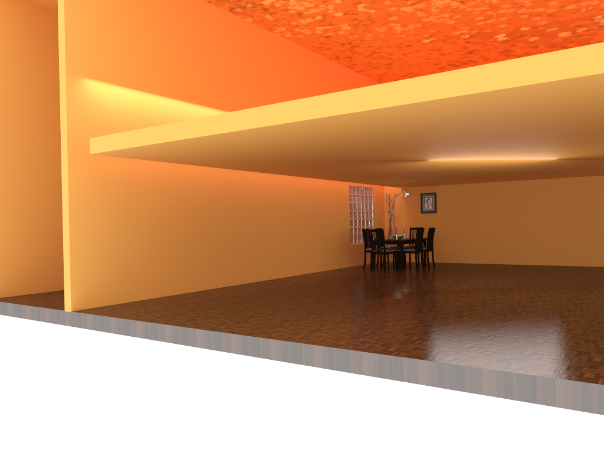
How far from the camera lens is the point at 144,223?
6660 mm

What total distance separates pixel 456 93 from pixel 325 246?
23.0 feet

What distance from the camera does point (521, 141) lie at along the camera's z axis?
17.5ft

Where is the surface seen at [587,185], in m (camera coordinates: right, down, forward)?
(5.43, -0.78, 9.96)

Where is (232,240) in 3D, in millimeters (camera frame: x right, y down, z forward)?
(-1070, 212, 8004)

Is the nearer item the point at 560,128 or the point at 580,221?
the point at 560,128

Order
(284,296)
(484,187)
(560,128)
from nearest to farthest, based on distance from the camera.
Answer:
(560,128) → (284,296) → (484,187)

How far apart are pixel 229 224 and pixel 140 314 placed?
8.85 feet

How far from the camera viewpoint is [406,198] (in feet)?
39.6

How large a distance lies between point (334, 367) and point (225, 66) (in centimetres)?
552

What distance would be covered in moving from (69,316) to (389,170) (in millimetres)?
4828

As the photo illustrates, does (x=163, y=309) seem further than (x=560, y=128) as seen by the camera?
Yes

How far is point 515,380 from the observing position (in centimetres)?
315

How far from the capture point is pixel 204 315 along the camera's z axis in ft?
17.6

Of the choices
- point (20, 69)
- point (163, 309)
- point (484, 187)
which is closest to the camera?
point (163, 309)

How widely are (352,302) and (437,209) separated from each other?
6.20 m

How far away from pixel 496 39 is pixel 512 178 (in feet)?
8.48

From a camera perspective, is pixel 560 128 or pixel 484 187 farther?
pixel 484 187

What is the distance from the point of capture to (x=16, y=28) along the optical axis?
7364mm

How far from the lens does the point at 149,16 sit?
22.2ft

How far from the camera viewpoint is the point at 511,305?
18.4ft

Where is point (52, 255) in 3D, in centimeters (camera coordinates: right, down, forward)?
(-370, 42, 775)

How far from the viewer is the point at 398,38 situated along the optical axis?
30.5 feet
